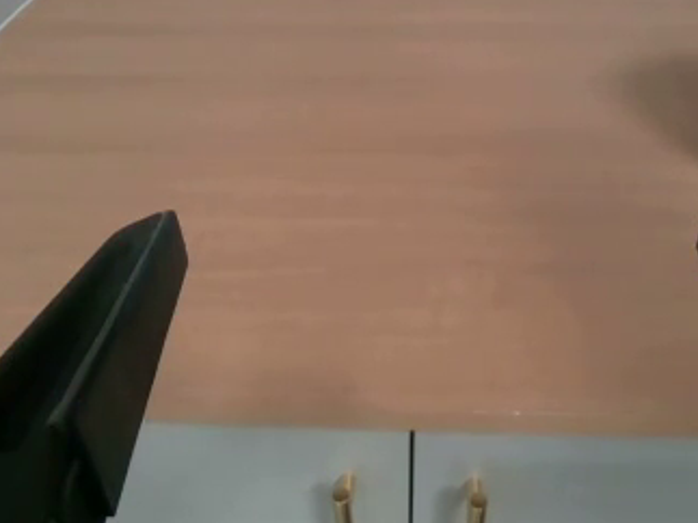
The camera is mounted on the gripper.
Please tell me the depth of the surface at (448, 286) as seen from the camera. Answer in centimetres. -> About 43.8 centimetres.
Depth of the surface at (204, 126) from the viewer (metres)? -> The camera is 0.594 metres from the surface at (204, 126).
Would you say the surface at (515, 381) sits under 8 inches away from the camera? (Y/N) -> N.
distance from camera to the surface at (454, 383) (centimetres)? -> It's 38.2 centimetres away.
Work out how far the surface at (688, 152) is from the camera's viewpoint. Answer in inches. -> Looks like 21.3 inches.
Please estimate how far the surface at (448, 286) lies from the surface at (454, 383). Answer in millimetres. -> My estimate is 76 millimetres.
